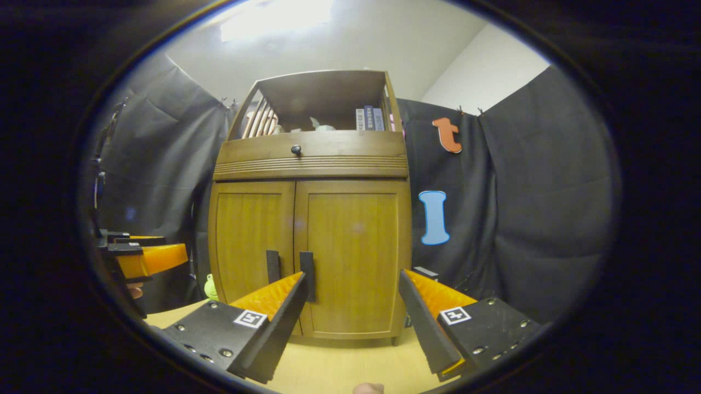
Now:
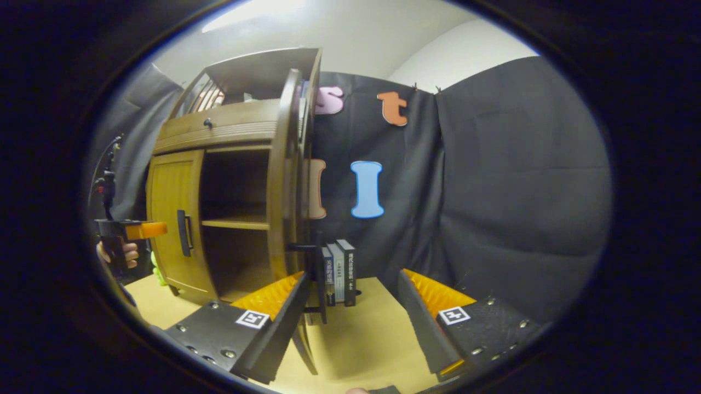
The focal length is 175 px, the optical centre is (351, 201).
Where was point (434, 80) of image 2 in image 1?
[472, 100]
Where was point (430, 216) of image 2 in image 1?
[487, 238]
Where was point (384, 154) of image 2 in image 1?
[446, 182]
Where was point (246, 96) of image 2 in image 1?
[314, 121]
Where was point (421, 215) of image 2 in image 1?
[480, 237]
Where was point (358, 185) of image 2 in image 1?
[427, 214]
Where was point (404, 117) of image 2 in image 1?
[459, 144]
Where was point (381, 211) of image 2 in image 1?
[447, 237]
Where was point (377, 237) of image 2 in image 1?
[443, 261]
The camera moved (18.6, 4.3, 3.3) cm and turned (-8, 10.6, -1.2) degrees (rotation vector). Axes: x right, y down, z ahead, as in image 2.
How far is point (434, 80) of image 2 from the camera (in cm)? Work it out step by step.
Same point in image 1: (472, 100)
Lens distortion: too large to triangulate
Depth by eye ≈ 106.5 cm
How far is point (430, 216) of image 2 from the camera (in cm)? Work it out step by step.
Same point in image 1: (487, 238)
Lens distortion: too large to triangulate
Depth by eye ≈ 88.5 cm
